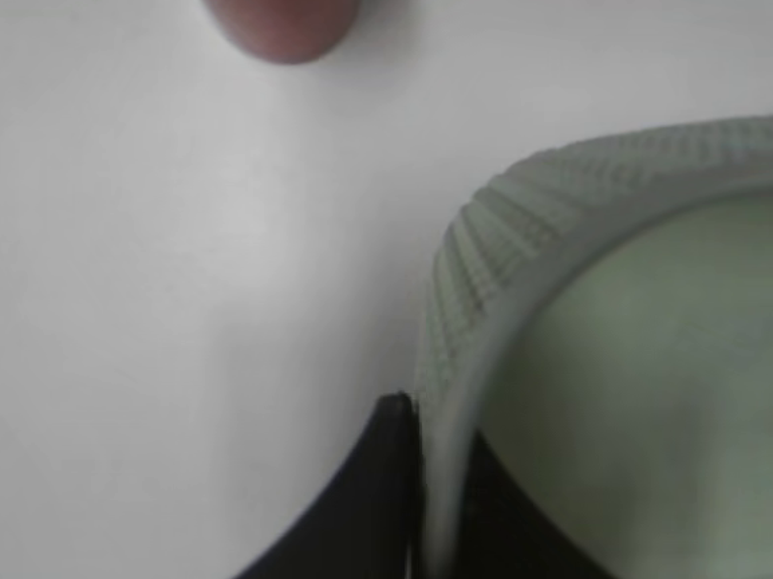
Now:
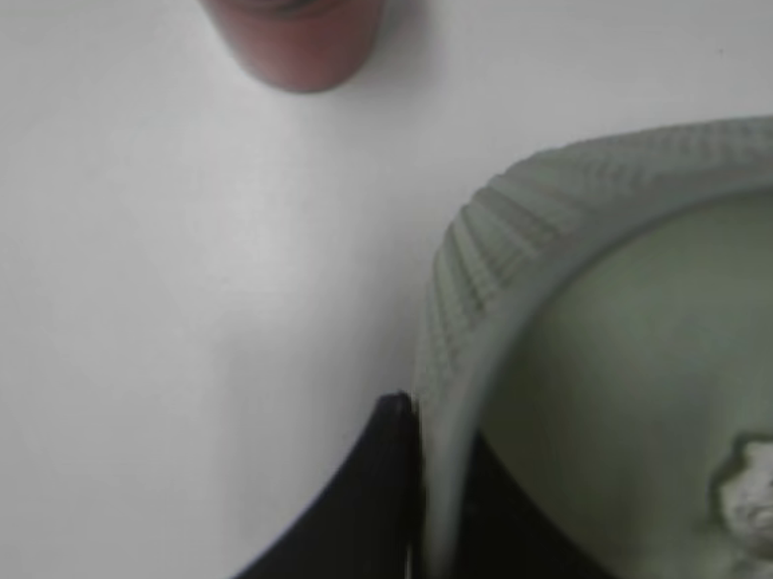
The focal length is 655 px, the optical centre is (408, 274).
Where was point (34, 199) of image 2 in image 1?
[16, 168]
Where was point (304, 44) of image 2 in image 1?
[288, 12]
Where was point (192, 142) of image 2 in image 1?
[175, 112]
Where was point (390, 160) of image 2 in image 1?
[373, 131]
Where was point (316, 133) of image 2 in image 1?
[300, 104]
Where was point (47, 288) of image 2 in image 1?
[31, 258]
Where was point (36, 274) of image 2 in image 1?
[20, 244]
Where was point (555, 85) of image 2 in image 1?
[536, 57]
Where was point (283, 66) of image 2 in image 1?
[266, 35]
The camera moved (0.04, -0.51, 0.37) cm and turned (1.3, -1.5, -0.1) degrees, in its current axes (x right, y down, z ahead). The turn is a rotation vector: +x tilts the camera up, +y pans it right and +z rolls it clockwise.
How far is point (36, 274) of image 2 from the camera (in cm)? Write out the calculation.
In image 1: (20, 244)
Lens distortion: small
Corrected for the turn = (20, 244) rotated by (-1.3, 1.5, 0.1) degrees = (43, 259)
Parallax in y = 259 − 274 = -15 px
Pixels from centre = 259 − 274 = -15 px
Depth = (focal length × move down − pixels from centre × move ahead) / parallax = (655 × (-0.51) − (-15) × 0.37) / (-15) = (-334.05 − (-5.55)) / (-15) = -328.5 / (-15) = 21.9 cm
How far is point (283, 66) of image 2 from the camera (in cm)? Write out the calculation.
In image 1: (266, 35)
Lens distortion: small
Corrected for the turn = (266, 35) rotated by (-1.3, 1.5, 0.1) degrees = (285, 53)
Parallax in y = 53 − 66 = -13 px
Pixels from centre = 53 − 274 = -221 px
Depth = (focal length × move down − pixels from centre × move ahead) / parallax = (655 × (-0.51) − (-221) × 0.37) / (-13) = (-334.05 − (-81.77)) / (-13) = -252.28 / (-13) = 19.4 cm
